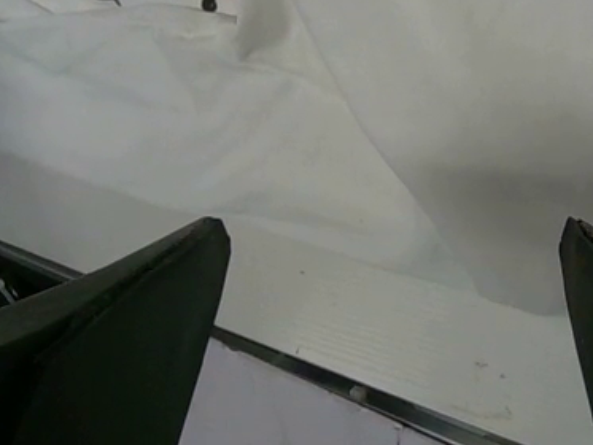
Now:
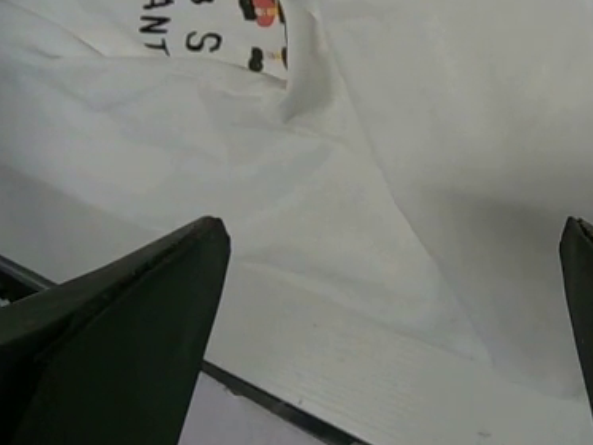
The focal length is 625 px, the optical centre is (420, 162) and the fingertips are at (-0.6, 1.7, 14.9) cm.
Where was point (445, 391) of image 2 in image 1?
[438, 326]
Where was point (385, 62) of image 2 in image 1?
out of view
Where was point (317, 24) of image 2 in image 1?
out of view
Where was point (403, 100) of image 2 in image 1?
[358, 21]
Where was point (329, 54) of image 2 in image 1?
out of view
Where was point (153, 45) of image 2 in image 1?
out of view
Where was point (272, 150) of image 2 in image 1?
[236, 92]
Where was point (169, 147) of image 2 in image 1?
[134, 102]
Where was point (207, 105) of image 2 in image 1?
[165, 53]
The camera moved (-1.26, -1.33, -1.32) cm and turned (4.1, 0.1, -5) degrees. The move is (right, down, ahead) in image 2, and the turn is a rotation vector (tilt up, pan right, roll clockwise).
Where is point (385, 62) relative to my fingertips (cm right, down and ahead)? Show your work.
Match in image 1: out of view, so can't triangulate
Estimated depth ≈ 25.0 cm
Right of the camera = (x - centre x) × depth / focal length = (385 - 420) × 25.0 / 625 = -1.4 cm
Down from the camera = (y - centre y) × depth / focal length = (62 - 162) × 25.0 / 625 = -4.0 cm
From the fingertips = (right, down, depth) - fingertips = (-1.4, -4.0, 25.0) - (-0.6, 1.7, 14.9) = (-0.8, -5.7, 10.1) cm
Would closing now pinch that exact spot? no
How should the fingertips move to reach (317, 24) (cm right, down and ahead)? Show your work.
Match in image 1: out of view, so can't triangulate
Estimated depth ≈ 26.5 cm
Right of the camera = (x - centre x) × depth / focal length = (317 - 420) × 26.5 / 625 = -4.4 cm
Down from the camera = (y - centre y) × depth / focal length = (24 - 162) × 26.5 / 625 = -5.9 cm
From the fingertips = (right, down, depth) - fingertips = (-4.4, -5.9, 26.5) - (-0.6, 1.7, 14.9) = (-3.8, -7.6, 11.6) cm
Would closing now pinch that exact spot? no
